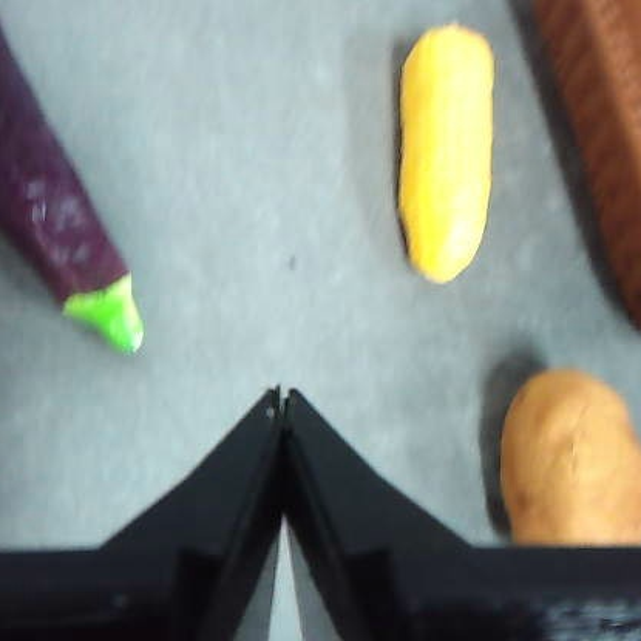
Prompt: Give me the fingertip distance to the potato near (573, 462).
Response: 20.7 cm

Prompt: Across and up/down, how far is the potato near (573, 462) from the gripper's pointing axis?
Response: 12.1 cm right, 10.5 cm down

